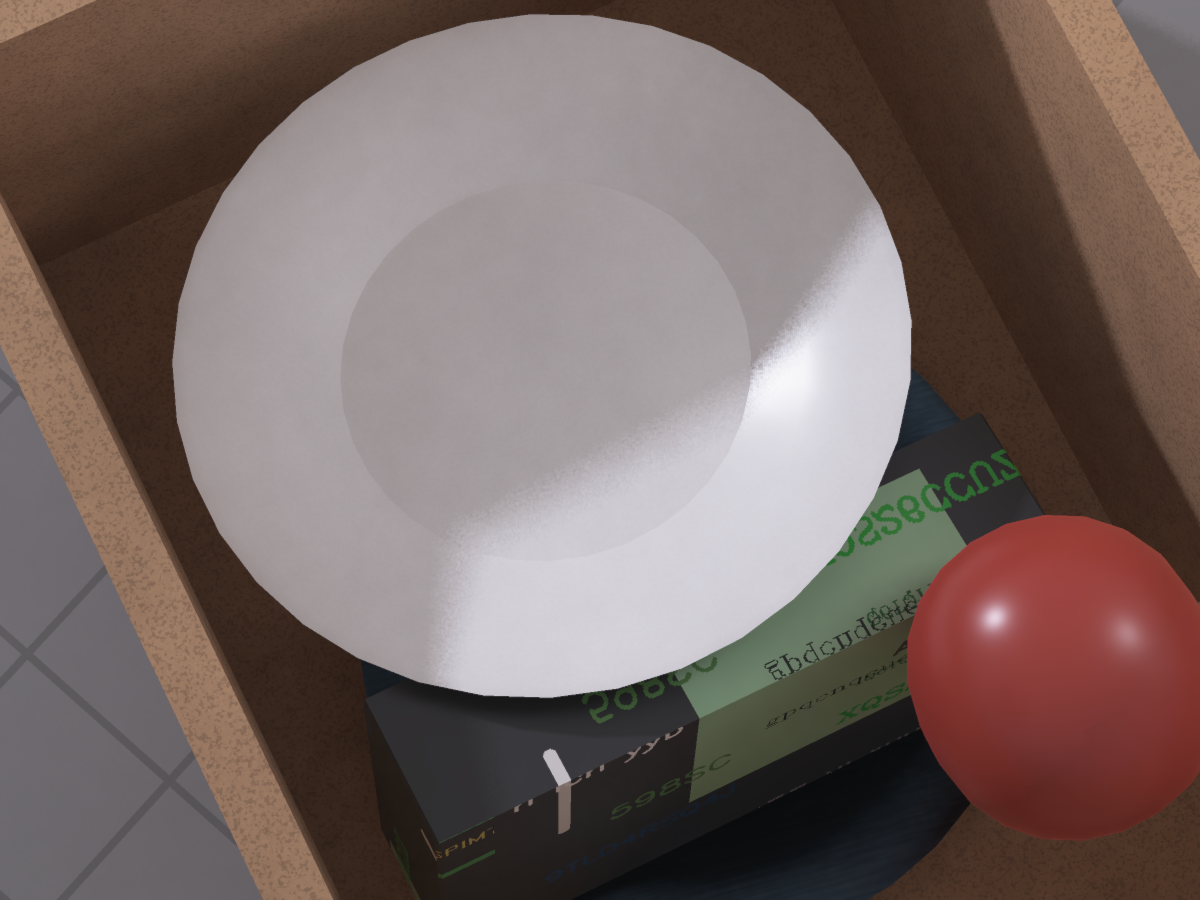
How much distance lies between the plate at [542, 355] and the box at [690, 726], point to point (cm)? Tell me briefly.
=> Roughly 10.2 cm in a straight line.
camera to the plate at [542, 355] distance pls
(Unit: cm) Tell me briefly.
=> It's roughly 77.4 cm from the lens.
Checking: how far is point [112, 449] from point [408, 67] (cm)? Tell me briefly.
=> Just about 15.0 cm.
